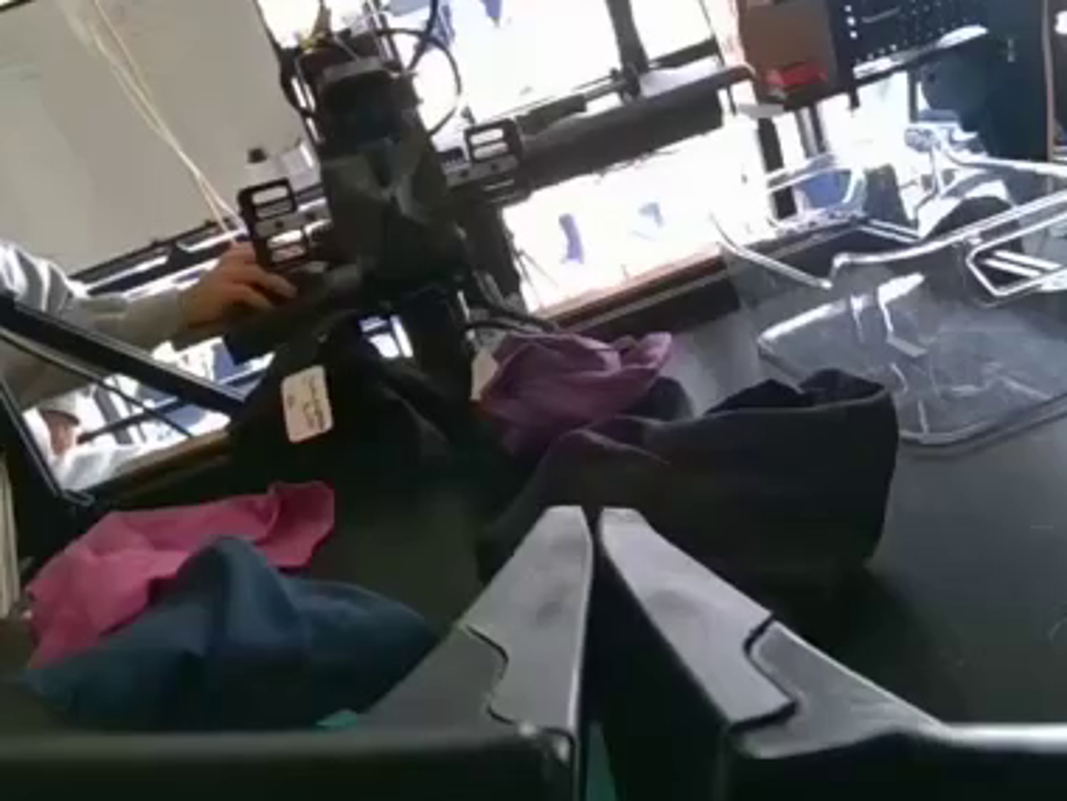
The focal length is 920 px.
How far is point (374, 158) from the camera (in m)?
0.54
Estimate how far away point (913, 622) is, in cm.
34.6
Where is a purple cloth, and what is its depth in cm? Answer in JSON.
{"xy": [568, 383], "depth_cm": 58.7}
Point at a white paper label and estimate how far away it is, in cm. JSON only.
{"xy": [307, 386], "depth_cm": 65.2}
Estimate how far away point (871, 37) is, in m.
1.82
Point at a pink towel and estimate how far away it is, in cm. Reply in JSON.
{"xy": [88, 588], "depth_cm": 50.6}
